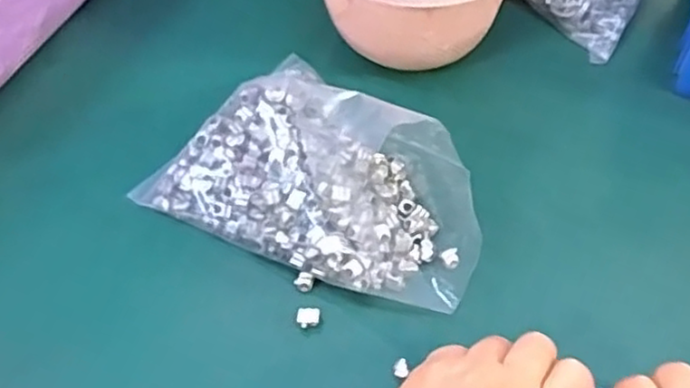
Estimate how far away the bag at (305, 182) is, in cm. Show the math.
Endpoints: (196, 131), (480, 256)
Actual size ≈ 18.7 cm
Size in the image = sqrt((480 - 196)^2 + (256 - 131)^2) = 310 px
Focal length ≈ 690 px
Depth = focal length * actual size / size in the image = 690 * 18.7 / 310 = 41.6 cm
